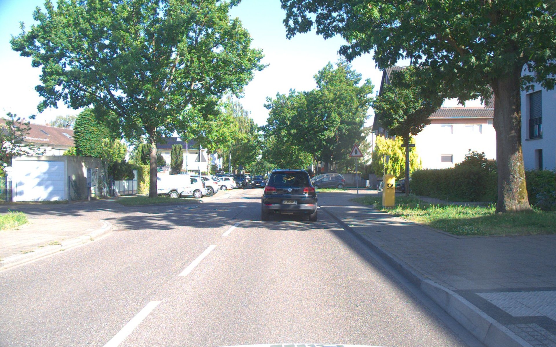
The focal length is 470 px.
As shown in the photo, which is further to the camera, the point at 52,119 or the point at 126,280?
the point at 52,119

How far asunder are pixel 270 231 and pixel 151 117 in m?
17.8

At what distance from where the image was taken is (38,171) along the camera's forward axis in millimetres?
25449

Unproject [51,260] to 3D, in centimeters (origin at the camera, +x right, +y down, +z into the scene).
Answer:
(-420, 156, 851)

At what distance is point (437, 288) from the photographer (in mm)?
5858

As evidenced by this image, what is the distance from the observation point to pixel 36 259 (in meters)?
8.63

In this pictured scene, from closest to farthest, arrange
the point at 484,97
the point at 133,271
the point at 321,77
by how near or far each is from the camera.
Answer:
the point at 133,271, the point at 484,97, the point at 321,77

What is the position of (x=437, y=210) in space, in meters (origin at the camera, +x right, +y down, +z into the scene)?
(5.24, 1.30, 15.85)

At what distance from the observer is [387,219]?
47.2 ft

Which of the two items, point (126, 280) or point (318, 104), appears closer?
point (126, 280)

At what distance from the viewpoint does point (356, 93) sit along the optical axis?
56.9 meters

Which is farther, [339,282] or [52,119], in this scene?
[52,119]

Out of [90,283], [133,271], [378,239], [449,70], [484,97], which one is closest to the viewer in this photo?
[90,283]

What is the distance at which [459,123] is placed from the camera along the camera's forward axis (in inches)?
1845

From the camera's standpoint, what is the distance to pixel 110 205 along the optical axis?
23921 millimetres

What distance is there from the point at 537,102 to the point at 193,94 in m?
18.4

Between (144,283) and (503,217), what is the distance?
935 cm

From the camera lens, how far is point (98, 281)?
6.54m

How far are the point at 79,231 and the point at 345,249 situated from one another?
6868mm

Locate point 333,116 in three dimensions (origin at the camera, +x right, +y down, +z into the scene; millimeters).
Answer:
(5355, -5471, 49419)

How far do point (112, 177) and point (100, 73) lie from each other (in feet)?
30.4

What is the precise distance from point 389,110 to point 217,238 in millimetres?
15701

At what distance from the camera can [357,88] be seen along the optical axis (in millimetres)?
56441
